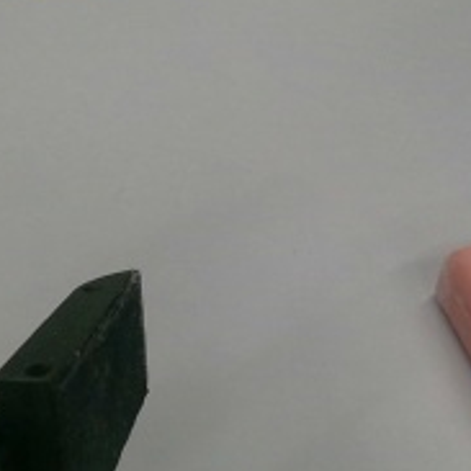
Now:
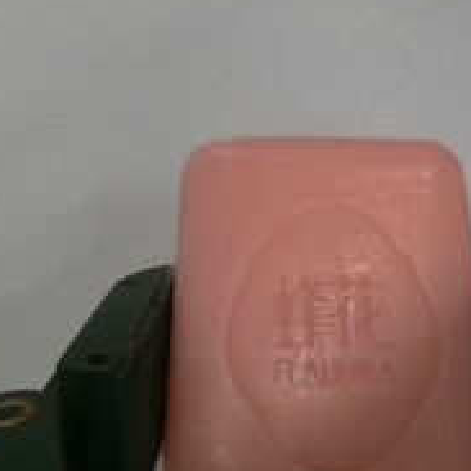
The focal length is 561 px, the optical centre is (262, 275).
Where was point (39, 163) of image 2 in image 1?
[315, 236]
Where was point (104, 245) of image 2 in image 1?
[361, 288]
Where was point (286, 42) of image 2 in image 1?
[468, 177]
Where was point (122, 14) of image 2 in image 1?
[358, 153]
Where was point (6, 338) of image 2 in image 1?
[304, 336]
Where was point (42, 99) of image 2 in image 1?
[313, 199]
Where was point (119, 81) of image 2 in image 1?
[361, 192]
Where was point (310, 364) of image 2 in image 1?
out of view
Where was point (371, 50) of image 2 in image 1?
out of view
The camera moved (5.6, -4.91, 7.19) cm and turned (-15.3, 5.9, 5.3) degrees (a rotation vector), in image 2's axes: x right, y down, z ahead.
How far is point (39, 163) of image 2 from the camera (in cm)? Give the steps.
In image 1: (315, 236)
Lens distortion: small
With the camera's turn undone = (315, 236) rotated by (15.3, -5.9, -5.3) degrees = (247, 77)
Shift in x = 247 - 39 = 208 px
Pixels from centre = 247 - 262 = -15 px
Depth = (focal length * move right - pixels from centre * move ahead) / shift = (561 * 5.6 - (-15) * 7.19) / 208 = (3141.6 - (-107.85)) / 208 = 3249.45 / 208 = 15.6 cm
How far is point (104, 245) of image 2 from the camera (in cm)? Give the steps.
In image 1: (361, 288)
Lens distortion: small
With the camera's turn undone = (361, 288) rotated by (15.3, -5.9, -5.3) degrees = (298, 129)
Shift in x = 298 - 104 = 194 px
Pixels from centre = 298 - 262 = 36 px
Depth = (focal length * move right - pixels from centre * move ahead) / shift = (561 * 5.6 - 36 * 7.19) / 194 = (3141.6 - 258.84) / 194 = 2882.76 / 194 = 14.9 cm
